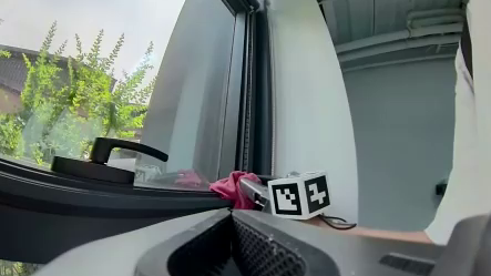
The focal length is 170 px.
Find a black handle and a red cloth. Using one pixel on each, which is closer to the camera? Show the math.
Black handle: at (101, 151), depth ≈ 19.9 cm
Red cloth: at (226, 187), depth ≈ 36.8 cm
Depths: 19.9 < 36.8
Answer: black handle
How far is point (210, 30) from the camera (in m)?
0.575
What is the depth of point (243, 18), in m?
0.638
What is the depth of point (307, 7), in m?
0.559
